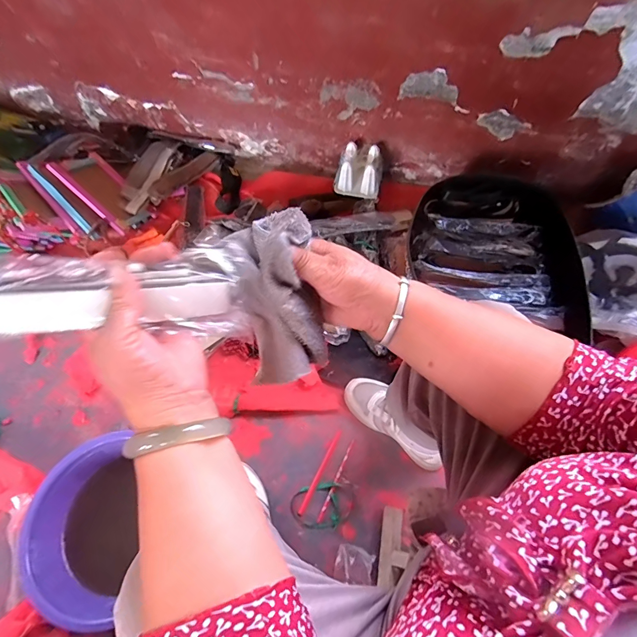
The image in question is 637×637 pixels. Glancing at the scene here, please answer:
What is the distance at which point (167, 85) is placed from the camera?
103.0 centimetres

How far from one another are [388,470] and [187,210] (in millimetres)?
858

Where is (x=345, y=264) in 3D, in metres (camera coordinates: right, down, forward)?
(0.023, -0.047, 0.328)

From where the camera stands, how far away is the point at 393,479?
76.9 centimetres

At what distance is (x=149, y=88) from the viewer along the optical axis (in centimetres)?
105.5

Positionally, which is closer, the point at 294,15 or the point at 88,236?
the point at 294,15

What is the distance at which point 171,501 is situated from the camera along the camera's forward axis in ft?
0.765

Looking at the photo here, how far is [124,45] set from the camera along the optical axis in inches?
37.70

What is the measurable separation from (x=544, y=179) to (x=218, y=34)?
921 mm

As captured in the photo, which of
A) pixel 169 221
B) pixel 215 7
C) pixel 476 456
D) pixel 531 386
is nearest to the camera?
pixel 531 386

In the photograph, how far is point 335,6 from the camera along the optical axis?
0.790m

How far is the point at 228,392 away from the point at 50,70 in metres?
1.071

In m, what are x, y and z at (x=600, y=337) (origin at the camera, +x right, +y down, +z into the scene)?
(0.638, 0.042, 0.853)

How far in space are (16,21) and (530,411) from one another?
1.432 meters

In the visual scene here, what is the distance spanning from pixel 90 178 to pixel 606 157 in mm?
1326

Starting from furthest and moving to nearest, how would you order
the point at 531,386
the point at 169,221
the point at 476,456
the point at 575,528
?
the point at 169,221 → the point at 476,456 → the point at 531,386 → the point at 575,528

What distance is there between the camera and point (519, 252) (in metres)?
0.881

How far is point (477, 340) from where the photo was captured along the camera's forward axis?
0.326m

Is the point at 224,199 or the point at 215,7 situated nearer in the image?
the point at 215,7

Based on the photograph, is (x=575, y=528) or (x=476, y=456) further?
(x=476, y=456)

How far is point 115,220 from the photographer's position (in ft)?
3.157

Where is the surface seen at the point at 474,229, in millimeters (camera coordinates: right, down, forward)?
(363, -208, 882)

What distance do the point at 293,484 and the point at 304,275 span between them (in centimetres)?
58.0
